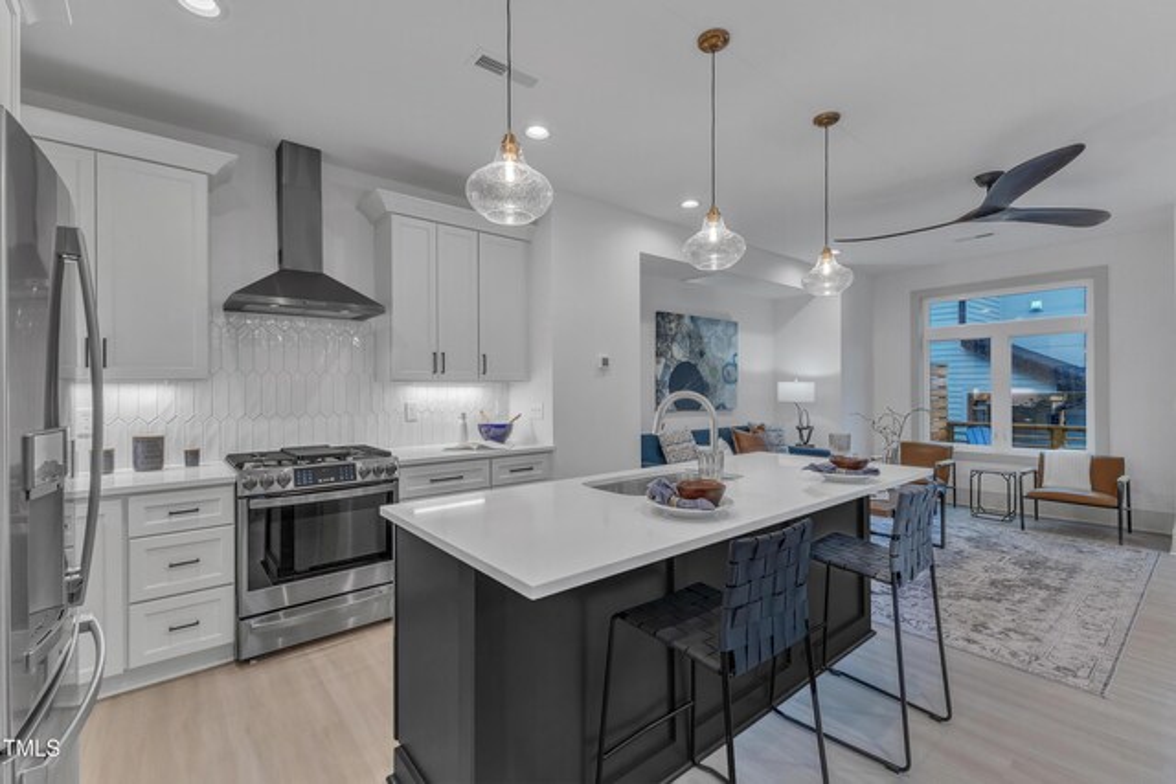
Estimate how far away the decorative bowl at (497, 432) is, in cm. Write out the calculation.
Endpoints: (477, 428), (513, 427)
Real size ≈ 26.3 cm
Size in the image = √((513 − 477)² + (428 − 427)²) = 36 px
Focal length ≈ 540 px
Depth = focal length × real size / size in the image = 540 × 26.3 / 36 = 394.5 cm
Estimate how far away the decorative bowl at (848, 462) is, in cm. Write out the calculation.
Endpoints: (829, 461), (867, 465)
Real size ≈ 18.4 cm
Size in the image = √((867 − 829)² + (465 − 461)²) = 38 px
Depth = focal length × real size / size in the image = 540 × 18.4 / 38 = 261.5 cm
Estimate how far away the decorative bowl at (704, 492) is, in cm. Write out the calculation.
Endpoints: (677, 485), (724, 495)
Real size ≈ 16.3 cm
Size in the image = √((724 − 677)² + (495 − 485)²) = 48 px
Depth = focal length × real size / size in the image = 540 × 16.3 / 48 = 183.4 cm
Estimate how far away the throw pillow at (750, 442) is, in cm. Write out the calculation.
Endpoints: (733, 440), (765, 440)
Real size ≈ 35.1 cm
Size in the image = 765 − 733 = 32 px
Depth = focal length × real size / size in the image = 540 × 35.1 / 32 = 592.3 cm
